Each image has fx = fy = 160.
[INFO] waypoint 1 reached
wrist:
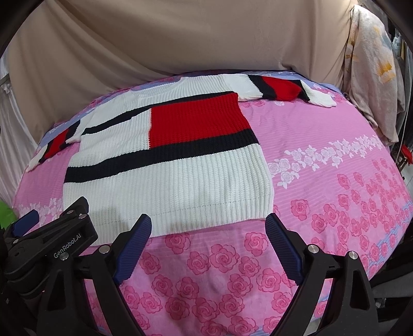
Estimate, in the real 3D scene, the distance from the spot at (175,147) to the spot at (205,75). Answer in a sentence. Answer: The estimated distance from the spot at (205,75) to the spot at (175,147) is 42.0 cm.
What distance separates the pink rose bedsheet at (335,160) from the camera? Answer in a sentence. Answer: The estimated depth of the pink rose bedsheet at (335,160) from the camera is 31.8 cm.
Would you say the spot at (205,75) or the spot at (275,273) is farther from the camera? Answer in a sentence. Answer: In this photo, of the spot at (205,75) and the spot at (275,273), the more distant one is the spot at (205,75).
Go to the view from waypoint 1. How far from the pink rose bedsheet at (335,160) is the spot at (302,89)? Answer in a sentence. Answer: Taking depth into account, the spot at (302,89) and the pink rose bedsheet at (335,160) are 31.4 cm apart.
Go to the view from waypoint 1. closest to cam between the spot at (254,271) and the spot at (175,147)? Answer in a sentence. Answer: The spot at (254,271) and the spot at (175,147) differ in depth, and the closer of them is the spot at (254,271).
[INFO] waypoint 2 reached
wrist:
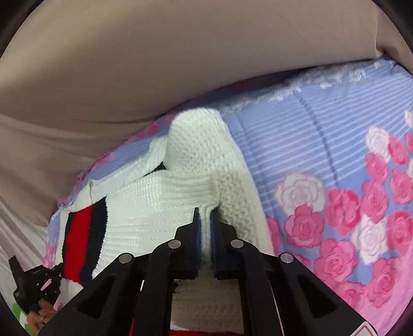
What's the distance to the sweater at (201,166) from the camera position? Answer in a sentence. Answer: The sweater at (201,166) lies at roughly 14.4 cm from the camera.
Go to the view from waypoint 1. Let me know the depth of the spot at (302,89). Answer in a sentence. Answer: The depth of the spot at (302,89) is 45.9 cm.
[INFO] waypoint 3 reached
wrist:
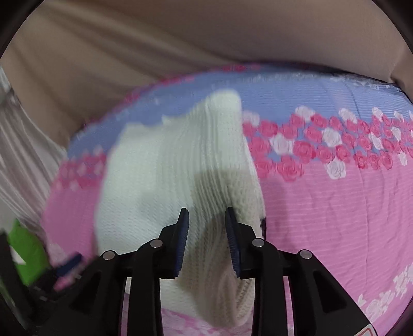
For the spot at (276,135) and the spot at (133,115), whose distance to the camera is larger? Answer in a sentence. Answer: Given the spot at (276,135) and the spot at (133,115), the farther one from the lens is the spot at (133,115).
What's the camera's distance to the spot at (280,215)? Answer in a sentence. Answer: The range from the camera to the spot at (280,215) is 15.6 cm.
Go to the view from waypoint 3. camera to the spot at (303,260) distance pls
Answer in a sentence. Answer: The depth of the spot at (303,260) is 6.1 cm.
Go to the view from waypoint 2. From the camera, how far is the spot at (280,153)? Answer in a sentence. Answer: From where the picture was taken, the spot at (280,153) is about 13.2 cm away.
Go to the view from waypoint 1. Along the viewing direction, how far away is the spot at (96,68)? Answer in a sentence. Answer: The depth of the spot at (96,68) is 40.4 cm.
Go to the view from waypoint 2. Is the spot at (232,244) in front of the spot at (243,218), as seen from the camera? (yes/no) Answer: yes
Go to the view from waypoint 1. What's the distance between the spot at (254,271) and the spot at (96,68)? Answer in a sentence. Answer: The spot at (96,68) lies at a distance from the spot at (254,271) of about 79.1 cm.
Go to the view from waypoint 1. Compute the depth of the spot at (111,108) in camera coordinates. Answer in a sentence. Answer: The camera is separated from the spot at (111,108) by 44.6 cm.
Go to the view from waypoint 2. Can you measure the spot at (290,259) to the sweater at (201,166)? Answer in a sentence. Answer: The actual distance between the spot at (290,259) and the sweater at (201,166) is close to 10.6 cm.
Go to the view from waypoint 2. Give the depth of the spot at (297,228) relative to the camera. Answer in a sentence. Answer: Looking through the camera, the spot at (297,228) is about 10.0 cm away.
